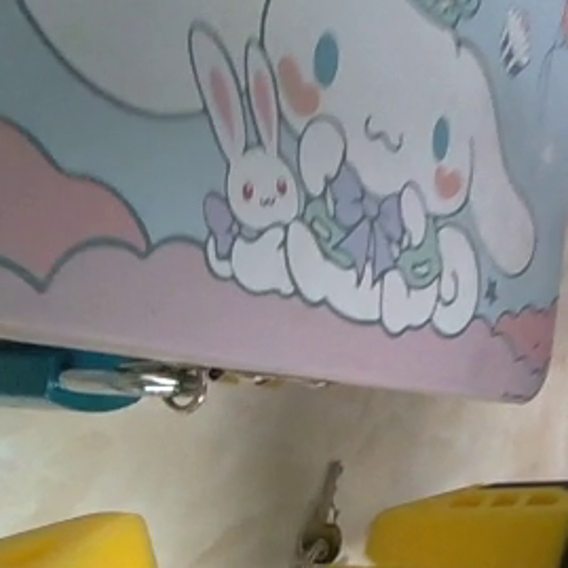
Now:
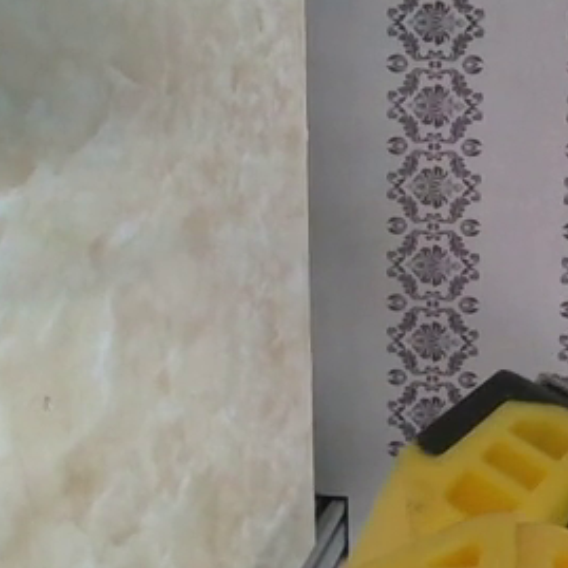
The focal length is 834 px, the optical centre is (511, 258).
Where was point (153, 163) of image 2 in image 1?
out of view
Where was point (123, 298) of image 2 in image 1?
out of view
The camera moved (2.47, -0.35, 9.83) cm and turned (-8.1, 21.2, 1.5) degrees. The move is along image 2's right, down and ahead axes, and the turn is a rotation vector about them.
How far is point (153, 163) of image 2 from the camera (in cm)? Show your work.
Same point in image 1: out of view, so can't triangulate
Depth by eye ≈ 34.2 cm
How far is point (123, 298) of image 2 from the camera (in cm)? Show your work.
Same point in image 1: out of view, so can't triangulate
Depth by eye ≈ 32.3 cm
